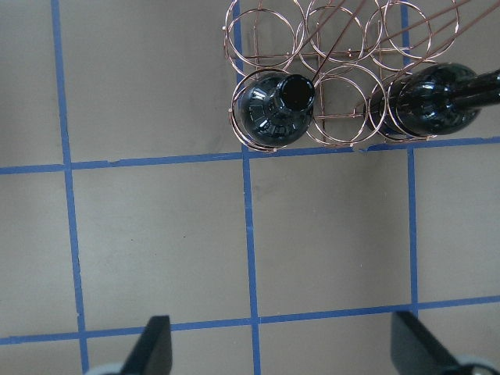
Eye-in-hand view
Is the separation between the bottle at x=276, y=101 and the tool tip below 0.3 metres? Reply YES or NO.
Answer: YES.
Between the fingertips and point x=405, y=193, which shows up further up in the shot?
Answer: Point x=405, y=193.
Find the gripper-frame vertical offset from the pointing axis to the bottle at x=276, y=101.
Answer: Up by 0.110 metres.
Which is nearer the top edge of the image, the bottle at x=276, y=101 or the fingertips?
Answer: The bottle at x=276, y=101.
